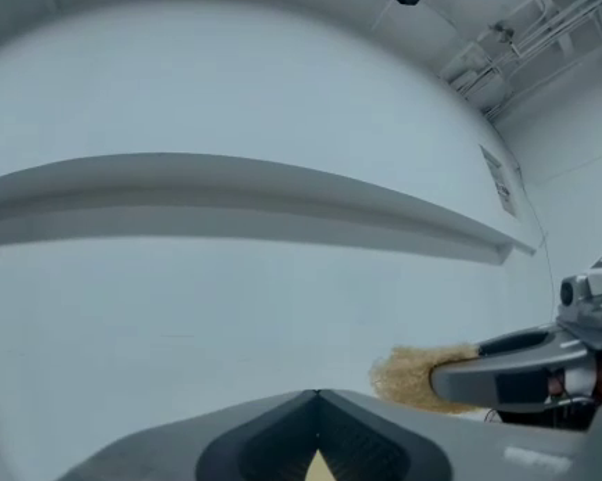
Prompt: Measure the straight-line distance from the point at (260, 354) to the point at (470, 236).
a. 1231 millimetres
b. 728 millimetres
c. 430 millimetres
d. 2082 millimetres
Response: a

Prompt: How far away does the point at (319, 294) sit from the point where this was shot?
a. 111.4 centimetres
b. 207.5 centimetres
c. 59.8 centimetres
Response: c

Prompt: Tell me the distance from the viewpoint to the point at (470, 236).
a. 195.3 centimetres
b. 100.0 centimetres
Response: b

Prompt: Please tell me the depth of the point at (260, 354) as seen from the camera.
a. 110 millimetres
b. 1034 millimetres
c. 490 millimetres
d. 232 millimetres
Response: c

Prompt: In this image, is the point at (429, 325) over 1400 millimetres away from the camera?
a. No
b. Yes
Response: a

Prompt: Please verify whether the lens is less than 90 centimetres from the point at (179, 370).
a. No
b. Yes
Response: b

